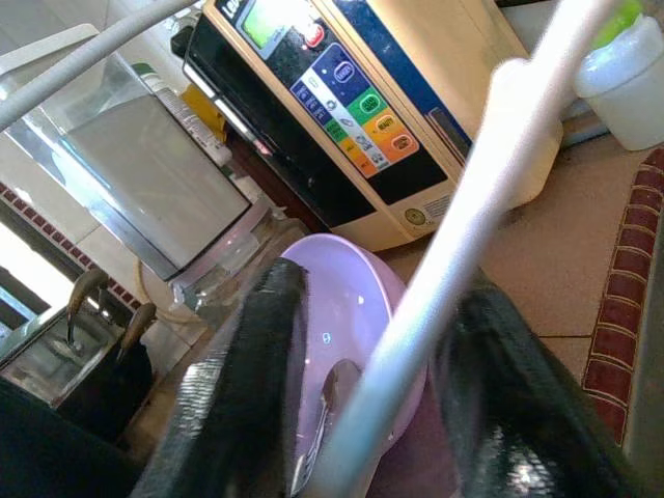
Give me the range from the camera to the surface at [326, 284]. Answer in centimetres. The surface at [326, 284] appears at a camera distance of 28.9 centimeters.
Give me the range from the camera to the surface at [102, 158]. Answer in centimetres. The surface at [102, 158] appears at a camera distance of 34.8 centimeters.
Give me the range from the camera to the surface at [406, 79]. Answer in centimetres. The surface at [406, 79] appears at a camera distance of 28.5 centimeters.
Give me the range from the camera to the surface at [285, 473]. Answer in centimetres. The surface at [285, 473] appears at a camera distance of 6.3 centimeters.
